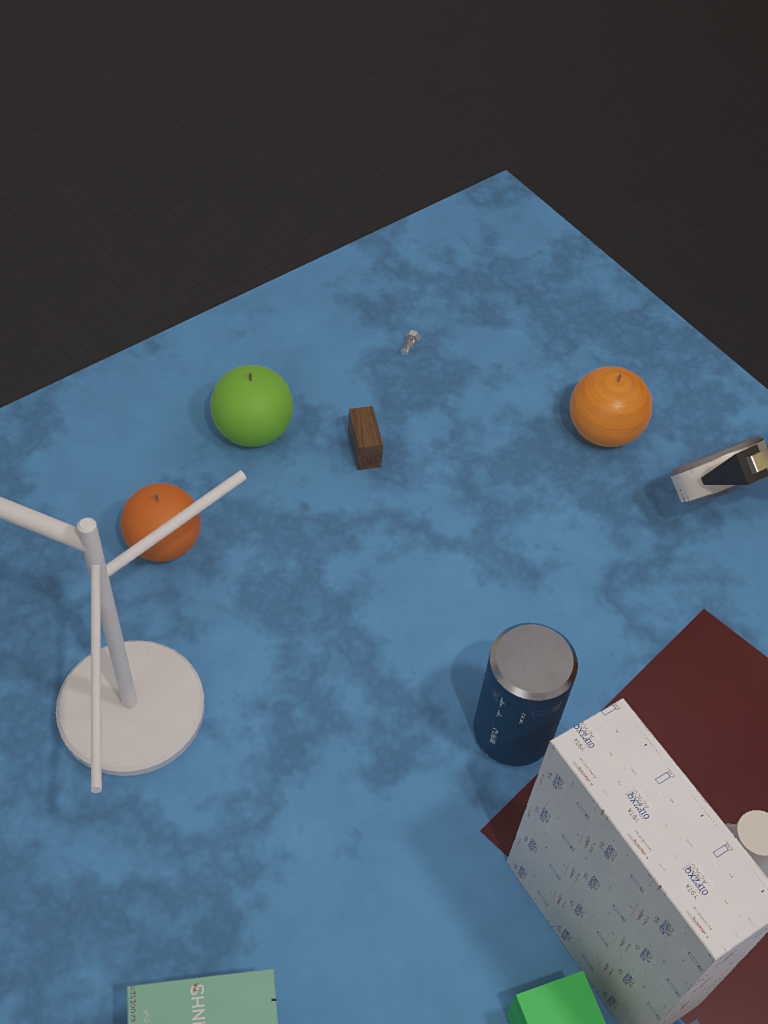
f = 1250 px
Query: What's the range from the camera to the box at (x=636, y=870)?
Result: 758mm
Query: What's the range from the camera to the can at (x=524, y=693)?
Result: 913mm
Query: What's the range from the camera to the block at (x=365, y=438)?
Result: 1160mm
